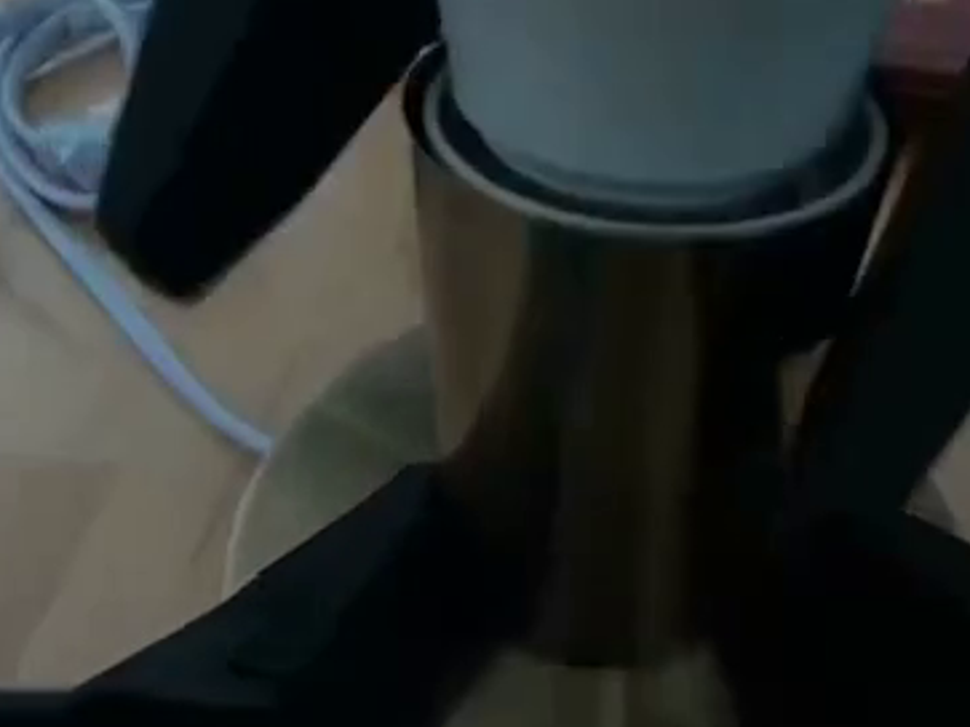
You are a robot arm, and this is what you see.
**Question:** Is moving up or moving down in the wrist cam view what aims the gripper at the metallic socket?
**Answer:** up

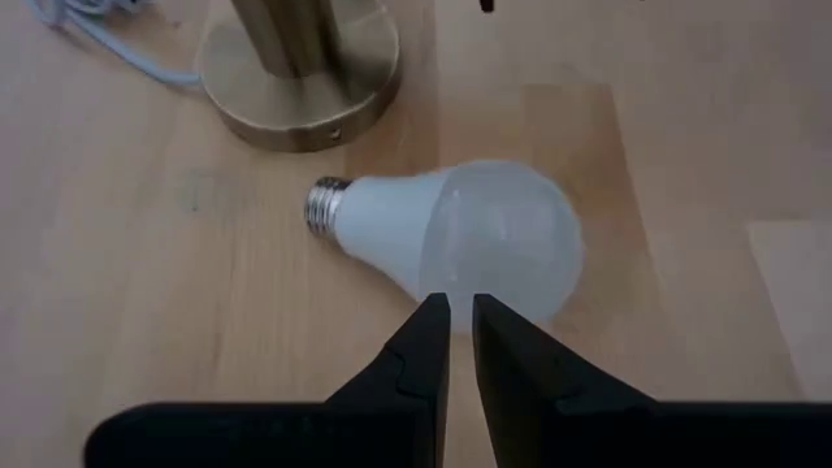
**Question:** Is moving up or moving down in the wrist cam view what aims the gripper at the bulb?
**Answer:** up

